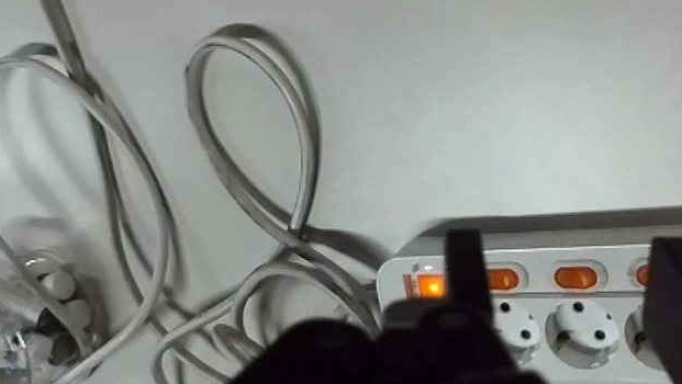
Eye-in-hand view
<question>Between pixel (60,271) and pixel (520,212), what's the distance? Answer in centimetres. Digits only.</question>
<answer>37.1</answer>
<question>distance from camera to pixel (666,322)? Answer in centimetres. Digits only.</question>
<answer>15.3</answer>
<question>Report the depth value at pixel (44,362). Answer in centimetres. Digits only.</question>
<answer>62.5</answer>
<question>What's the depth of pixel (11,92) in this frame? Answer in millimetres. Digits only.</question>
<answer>623</answer>
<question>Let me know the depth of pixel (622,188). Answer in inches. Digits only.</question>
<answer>16.4</answer>
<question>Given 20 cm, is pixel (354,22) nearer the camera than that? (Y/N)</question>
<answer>N</answer>
